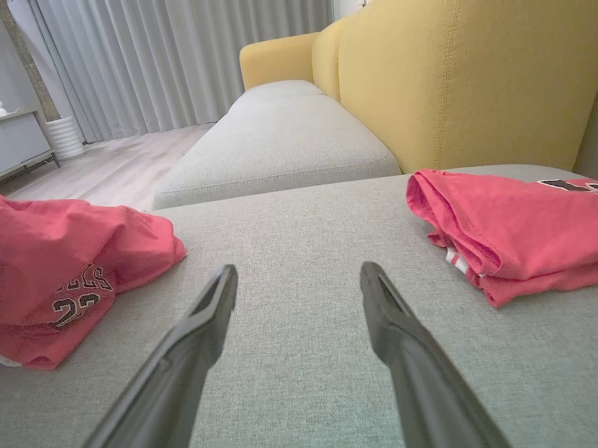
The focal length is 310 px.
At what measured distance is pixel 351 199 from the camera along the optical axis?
0.381 m

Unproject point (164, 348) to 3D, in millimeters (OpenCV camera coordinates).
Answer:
(-32, 30, 71)

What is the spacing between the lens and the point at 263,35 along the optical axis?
3342mm

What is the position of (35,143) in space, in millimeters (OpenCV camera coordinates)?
(-2174, -670, 2495)

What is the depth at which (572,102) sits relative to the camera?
0.542m

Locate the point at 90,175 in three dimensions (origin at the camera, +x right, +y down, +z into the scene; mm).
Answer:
(-1577, -364, 2300)

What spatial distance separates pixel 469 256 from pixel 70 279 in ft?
0.898

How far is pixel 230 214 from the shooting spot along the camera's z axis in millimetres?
383

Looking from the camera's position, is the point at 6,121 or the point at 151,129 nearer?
the point at 6,121

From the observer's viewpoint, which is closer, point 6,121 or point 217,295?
point 217,295

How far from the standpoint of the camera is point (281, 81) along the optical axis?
262.7cm

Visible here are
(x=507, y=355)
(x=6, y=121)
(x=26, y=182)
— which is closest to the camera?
(x=507, y=355)

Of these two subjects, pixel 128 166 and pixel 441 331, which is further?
pixel 128 166

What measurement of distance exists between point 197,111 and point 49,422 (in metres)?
3.854

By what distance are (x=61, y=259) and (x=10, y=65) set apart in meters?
3.755

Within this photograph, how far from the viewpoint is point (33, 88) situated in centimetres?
287.1

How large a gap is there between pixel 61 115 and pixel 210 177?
354.2 cm

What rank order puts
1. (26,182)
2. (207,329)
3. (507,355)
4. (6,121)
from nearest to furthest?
(207,329) < (507,355) < (6,121) < (26,182)

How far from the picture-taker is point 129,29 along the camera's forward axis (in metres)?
3.190

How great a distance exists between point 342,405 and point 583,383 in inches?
5.15

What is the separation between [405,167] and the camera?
69.7 cm

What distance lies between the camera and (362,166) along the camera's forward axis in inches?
25.70

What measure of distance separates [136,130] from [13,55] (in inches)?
48.09
